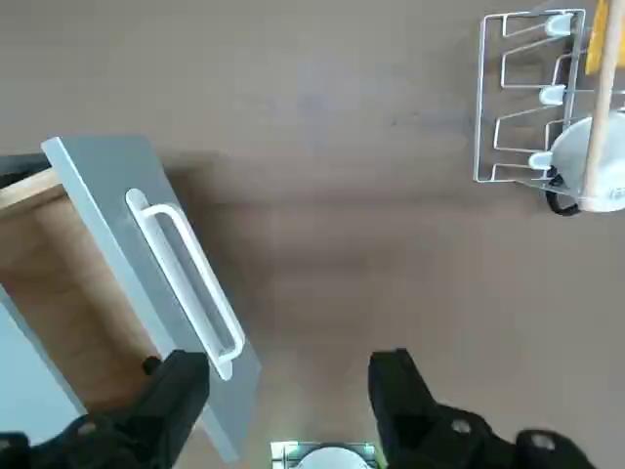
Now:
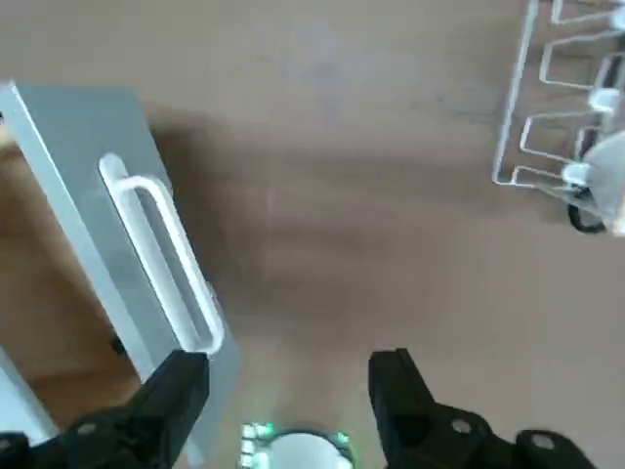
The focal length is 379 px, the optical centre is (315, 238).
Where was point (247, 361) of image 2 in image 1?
[268, 379]
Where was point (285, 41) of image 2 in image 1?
[272, 80]
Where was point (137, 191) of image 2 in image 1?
[157, 216]
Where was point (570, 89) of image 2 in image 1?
[528, 90]
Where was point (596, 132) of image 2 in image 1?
[561, 125]
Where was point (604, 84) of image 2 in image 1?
[556, 82]
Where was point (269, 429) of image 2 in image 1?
[296, 448]
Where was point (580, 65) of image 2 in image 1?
[534, 70]
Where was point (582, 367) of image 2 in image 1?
[592, 349]
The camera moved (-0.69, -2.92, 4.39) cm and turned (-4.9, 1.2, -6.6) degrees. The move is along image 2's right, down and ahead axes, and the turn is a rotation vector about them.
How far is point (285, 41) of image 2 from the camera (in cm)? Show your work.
Match in image 1: (272, 80)
Lens distortion: small
Without the rotation = (272, 80) rotated by (4.9, -1.2, 6.6) degrees = (283, 36)
Disparity in y = 36 - 41 = -5 px, too small to triangulate
Estimated depth: about 48.4 cm
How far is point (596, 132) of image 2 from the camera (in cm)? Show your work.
Match in image 1: (561, 125)
Lens distortion: small
Without the rotation = (561, 125) rotated by (4.9, -1.2, 6.6) degrees = (569, 120)
Disparity in x = 569 - 596 = -27 px
Pixels from centre = 569 - 315 = 254 px
Depth = (focal length * move right - pixels from centre * move ahead) / disparity = (379 * (-0.69) - 254 * 4.39) / (-27) = (-261.51 - 1115.06) / (-27) = -1376.57 / (-27) = 51.0 cm
